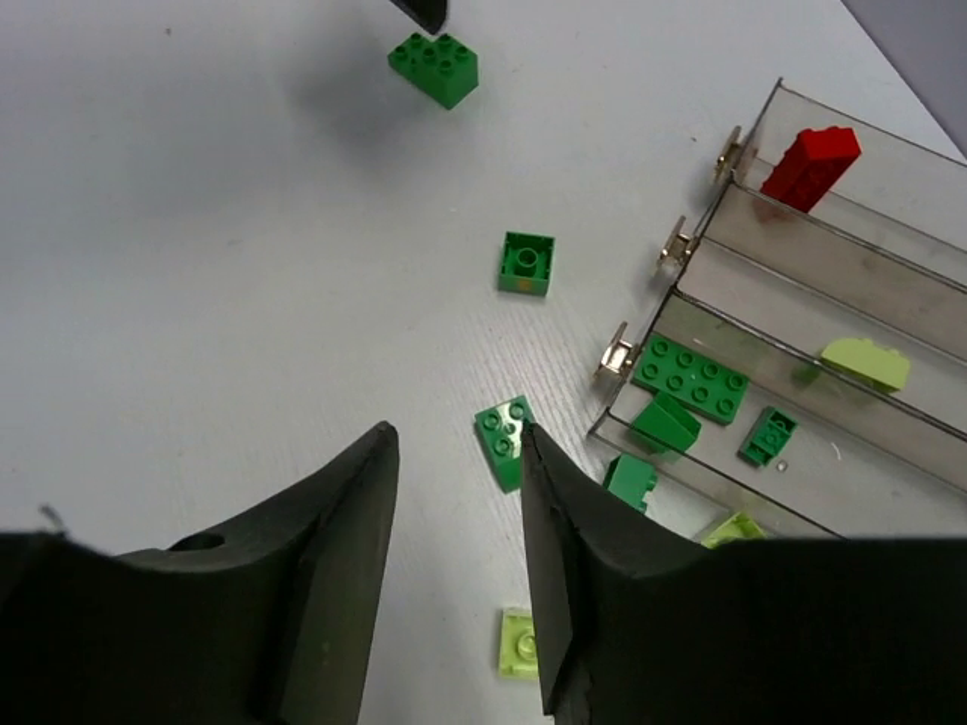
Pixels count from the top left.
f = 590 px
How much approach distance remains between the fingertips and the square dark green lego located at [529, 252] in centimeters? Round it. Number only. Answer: 21
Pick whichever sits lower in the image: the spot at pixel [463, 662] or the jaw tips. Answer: the spot at pixel [463, 662]
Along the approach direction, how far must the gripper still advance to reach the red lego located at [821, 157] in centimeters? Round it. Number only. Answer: 23
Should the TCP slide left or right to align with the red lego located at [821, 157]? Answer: right
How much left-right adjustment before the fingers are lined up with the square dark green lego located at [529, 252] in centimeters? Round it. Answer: right: 3
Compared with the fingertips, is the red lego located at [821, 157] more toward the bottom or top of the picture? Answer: top
